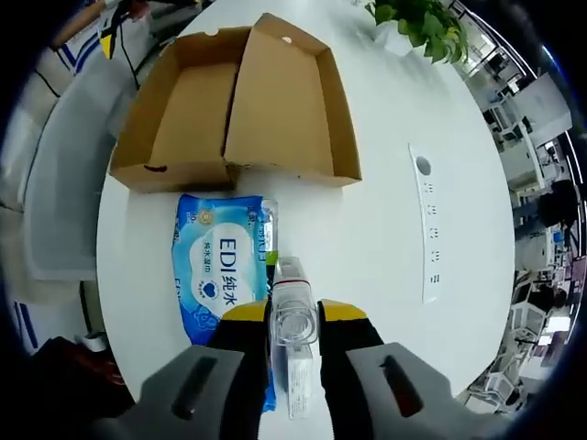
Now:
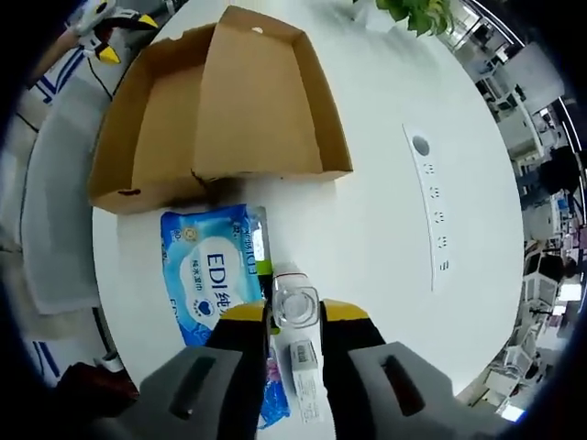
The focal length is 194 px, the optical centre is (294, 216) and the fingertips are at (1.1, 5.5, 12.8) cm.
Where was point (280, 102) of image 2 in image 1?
[302, 108]
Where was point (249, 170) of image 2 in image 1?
[275, 163]
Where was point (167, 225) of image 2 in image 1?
[184, 207]
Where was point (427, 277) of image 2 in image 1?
[419, 288]
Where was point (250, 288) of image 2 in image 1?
[258, 274]
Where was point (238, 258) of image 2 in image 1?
[250, 245]
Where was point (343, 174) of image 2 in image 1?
[352, 181]
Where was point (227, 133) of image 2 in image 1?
[256, 129]
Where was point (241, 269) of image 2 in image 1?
[251, 255]
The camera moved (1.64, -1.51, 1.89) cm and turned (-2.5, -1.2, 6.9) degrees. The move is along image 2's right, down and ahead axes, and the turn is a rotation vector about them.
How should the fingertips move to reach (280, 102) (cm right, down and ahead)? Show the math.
In image 1: (302, 108)
Lens distortion: too large to triangulate
Depth by eye ≈ 21.9 cm
Right of the camera ≈ -1.8 cm
Down from the camera ≈ -14.9 cm
Offset = (right, down, depth) - fingertips = (-1.8, -14.9, 21.9) - (1.1, 5.5, 12.8) = (-2.9, -20.4, 9.1) cm
Is that point where the fingertips would close? no
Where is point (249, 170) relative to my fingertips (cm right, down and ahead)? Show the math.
In image 1: (275, 163)
Lens distortion: too large to triangulate
Depth by eye ≈ 17.2 cm
Right of the camera ≈ -4.2 cm
Down from the camera ≈ -4.2 cm
Offset = (right, down, depth) - fingertips = (-4.2, -4.2, 17.2) - (1.1, 5.5, 12.8) = (-5.3, -9.7, 4.4) cm
Is that point where the fingertips would close? no
